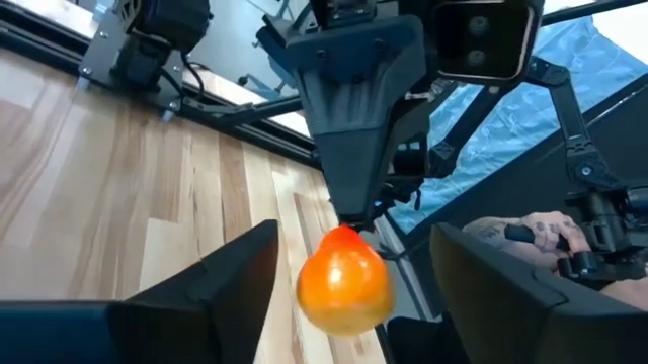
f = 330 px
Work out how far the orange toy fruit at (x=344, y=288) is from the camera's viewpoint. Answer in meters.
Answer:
Looks like 0.103 meters.
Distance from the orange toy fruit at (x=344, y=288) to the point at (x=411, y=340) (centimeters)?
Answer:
About 46.1 centimeters.
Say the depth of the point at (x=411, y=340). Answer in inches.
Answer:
Its depth is about 19.6 inches.
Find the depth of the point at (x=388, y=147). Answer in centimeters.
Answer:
Maybe 14.7 centimeters.
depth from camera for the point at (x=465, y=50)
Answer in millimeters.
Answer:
Close to 167 millimeters.
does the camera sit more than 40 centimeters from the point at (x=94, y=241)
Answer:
Nope
